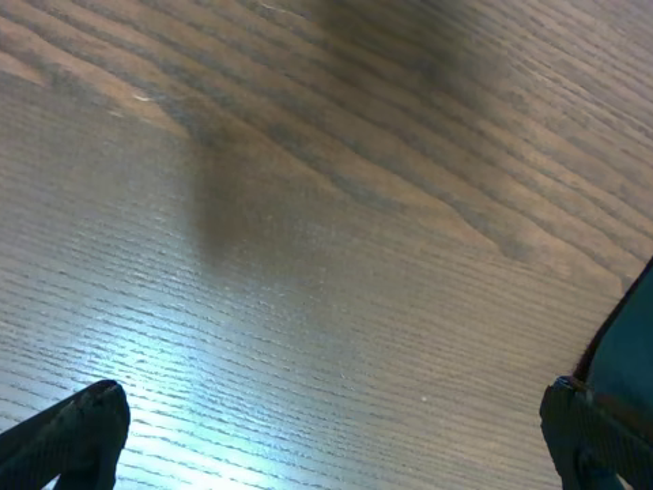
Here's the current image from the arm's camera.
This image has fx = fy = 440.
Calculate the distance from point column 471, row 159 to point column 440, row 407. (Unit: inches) My estimate is 5.0 inches.
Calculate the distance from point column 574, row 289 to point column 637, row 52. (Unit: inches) My estimate is 5.3 inches.
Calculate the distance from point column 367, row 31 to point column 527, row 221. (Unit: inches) My estimate is 4.9 inches.
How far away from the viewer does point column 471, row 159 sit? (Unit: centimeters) 22.1 centimeters, roughly.
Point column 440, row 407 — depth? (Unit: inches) That's 8.9 inches.
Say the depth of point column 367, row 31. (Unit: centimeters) Around 20.8 centimeters.
